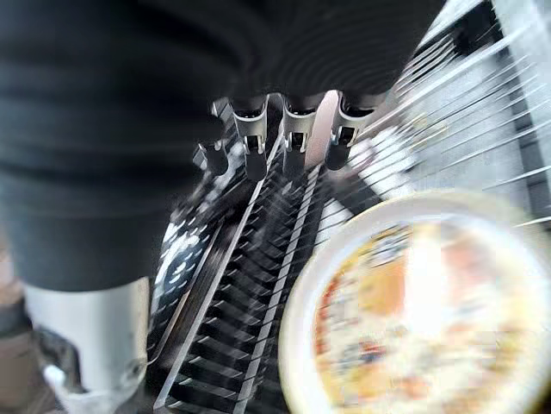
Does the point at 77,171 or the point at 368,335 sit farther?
the point at 368,335

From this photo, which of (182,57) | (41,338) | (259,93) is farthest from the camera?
(41,338)

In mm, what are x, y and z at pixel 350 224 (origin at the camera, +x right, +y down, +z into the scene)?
(90, 5, 274)

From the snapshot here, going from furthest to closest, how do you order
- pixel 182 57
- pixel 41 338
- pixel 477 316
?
1. pixel 477 316
2. pixel 41 338
3. pixel 182 57

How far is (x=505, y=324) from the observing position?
161mm

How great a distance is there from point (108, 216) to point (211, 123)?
4.5 cm

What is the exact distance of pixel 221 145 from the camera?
18.7cm

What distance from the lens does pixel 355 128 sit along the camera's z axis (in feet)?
0.489

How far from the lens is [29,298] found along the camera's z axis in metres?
0.117

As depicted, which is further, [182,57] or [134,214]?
[134,214]

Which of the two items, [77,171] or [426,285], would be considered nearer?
[77,171]

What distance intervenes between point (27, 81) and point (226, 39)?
0.155 feet

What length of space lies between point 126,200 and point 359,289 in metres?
0.222

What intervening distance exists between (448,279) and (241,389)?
248mm

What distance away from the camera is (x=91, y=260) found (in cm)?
10.1

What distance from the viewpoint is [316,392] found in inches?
8.57

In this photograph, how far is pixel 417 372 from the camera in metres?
0.181

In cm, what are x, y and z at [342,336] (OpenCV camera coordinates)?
(7.0, 10.1, 23.6)

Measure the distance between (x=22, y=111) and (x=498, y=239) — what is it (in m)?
0.251

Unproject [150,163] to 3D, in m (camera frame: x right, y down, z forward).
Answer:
(-0.034, -0.017, 0.084)

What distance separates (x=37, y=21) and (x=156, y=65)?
0.067 ft

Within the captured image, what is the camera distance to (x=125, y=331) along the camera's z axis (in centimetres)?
12.9

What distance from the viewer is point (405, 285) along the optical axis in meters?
0.220
